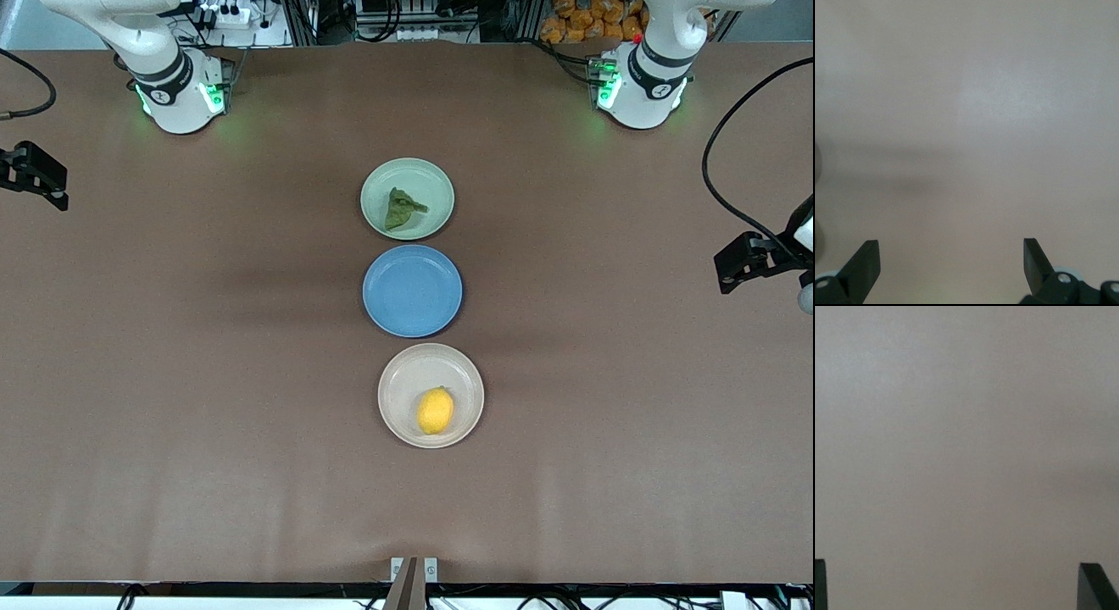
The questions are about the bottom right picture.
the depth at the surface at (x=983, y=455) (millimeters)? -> 599 mm.
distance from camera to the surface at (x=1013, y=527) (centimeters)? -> 61.2 cm.
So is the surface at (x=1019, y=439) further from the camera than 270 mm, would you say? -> Yes.
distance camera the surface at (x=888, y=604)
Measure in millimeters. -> 643 mm.
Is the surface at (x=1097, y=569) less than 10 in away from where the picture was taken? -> Yes.
